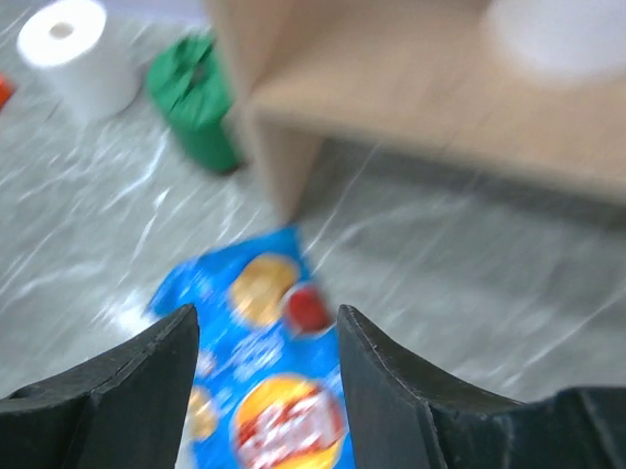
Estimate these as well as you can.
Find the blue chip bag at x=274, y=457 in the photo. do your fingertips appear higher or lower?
higher
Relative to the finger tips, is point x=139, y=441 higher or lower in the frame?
lower
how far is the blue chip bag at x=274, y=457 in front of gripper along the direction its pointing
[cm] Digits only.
2.9
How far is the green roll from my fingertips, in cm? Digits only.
35.8
